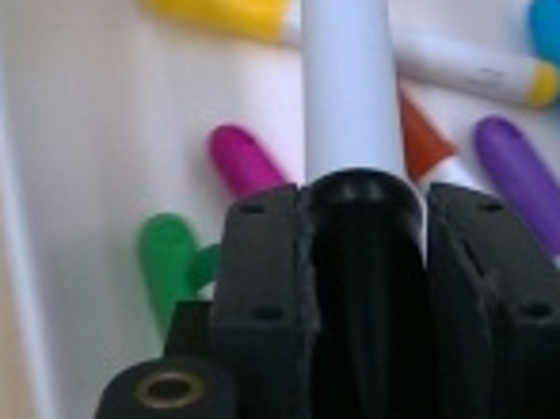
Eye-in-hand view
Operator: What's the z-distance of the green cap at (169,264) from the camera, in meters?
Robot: 0.236 m
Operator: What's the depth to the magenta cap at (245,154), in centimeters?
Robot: 24.7 cm
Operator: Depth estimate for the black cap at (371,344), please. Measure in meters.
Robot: 0.084 m
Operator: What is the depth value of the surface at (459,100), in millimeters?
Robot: 268 mm
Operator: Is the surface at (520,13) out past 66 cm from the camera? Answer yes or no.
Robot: no
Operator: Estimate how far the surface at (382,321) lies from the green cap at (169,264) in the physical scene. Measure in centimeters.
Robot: 15.6 cm
